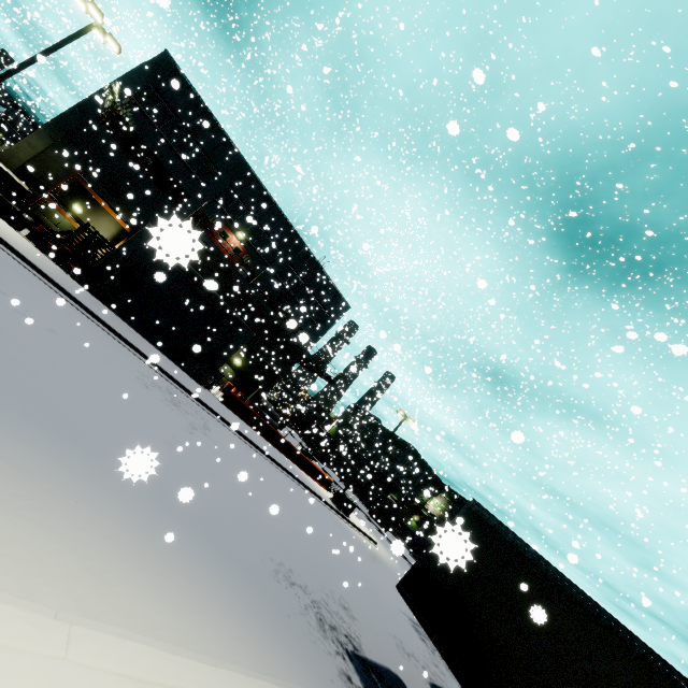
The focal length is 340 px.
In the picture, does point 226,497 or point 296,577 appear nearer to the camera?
point 296,577

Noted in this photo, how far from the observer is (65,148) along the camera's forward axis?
75.3ft

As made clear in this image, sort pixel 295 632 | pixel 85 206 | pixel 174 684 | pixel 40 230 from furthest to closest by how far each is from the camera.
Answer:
pixel 85 206
pixel 40 230
pixel 295 632
pixel 174 684

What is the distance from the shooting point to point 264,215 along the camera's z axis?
30.5 m

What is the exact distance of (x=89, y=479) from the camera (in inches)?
224

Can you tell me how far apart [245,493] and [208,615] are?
6.85 metres

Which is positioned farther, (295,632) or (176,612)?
(295,632)

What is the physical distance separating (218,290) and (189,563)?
2654cm

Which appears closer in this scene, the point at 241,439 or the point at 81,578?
the point at 81,578

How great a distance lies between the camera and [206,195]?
27625 mm

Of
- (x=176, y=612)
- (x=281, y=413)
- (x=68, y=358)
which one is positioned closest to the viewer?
(x=176, y=612)

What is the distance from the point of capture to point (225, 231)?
95.3 feet

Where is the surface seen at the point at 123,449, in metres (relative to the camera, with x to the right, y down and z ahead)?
(-4.81, 2.31, 7.49)

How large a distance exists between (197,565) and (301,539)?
7.47 meters

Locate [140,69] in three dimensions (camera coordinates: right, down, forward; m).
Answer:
(-14.18, -19.11, 23.94)

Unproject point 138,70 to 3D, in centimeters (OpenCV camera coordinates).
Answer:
(-1430, -1900, 2389)

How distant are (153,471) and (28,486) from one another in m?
4.69

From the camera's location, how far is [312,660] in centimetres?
652

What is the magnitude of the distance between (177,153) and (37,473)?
92.5 feet

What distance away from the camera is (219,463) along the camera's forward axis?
12406 mm

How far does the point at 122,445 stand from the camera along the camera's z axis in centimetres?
761

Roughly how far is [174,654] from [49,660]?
1380 mm

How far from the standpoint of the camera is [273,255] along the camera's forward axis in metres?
31.7
